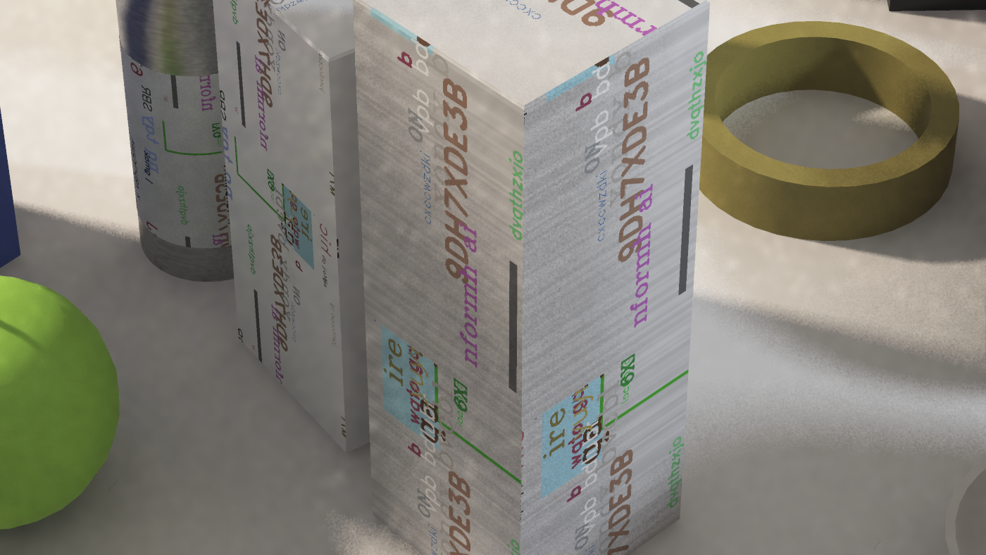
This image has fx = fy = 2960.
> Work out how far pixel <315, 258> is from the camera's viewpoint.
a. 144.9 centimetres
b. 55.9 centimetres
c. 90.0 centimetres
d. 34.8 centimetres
c
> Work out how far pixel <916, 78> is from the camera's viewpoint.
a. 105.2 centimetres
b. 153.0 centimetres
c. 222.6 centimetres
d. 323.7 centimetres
a
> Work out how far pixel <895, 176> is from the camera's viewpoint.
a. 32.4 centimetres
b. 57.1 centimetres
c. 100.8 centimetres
c
